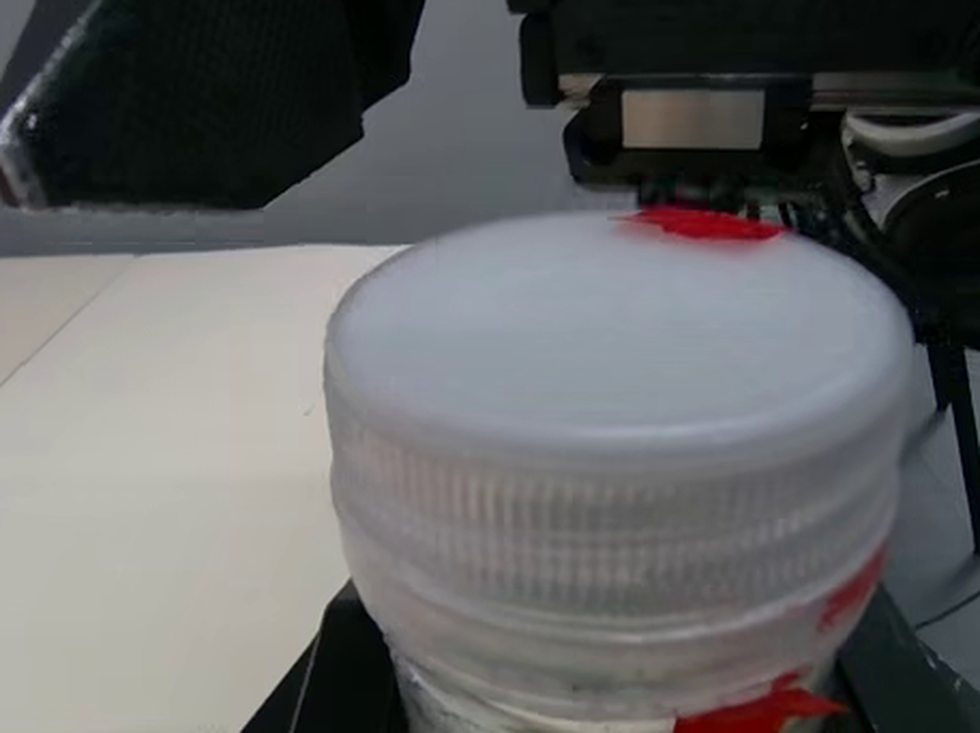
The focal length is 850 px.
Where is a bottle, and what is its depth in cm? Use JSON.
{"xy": [554, 611], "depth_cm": 5.0}
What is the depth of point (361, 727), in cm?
6.1
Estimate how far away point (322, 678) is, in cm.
6.5
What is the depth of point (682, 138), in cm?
11.4
